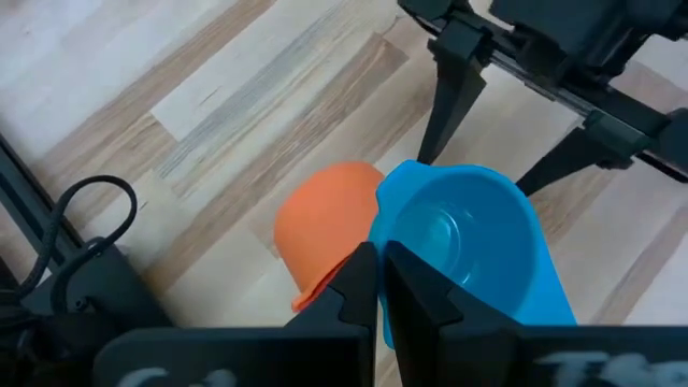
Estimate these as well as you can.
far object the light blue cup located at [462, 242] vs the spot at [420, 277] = light blue cup located at [462, 242]
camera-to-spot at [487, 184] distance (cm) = 12.1
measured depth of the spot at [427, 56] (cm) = 28.2
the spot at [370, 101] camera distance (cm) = 28.1
